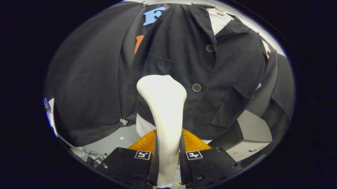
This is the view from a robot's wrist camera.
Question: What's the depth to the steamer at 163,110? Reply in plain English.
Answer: It's 12.5 centimetres away.

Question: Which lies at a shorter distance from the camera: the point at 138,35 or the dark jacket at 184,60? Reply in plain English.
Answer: Going with the dark jacket at 184,60.

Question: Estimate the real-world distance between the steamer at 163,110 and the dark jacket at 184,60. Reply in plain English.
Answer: They're about 15.1 centimetres apart.

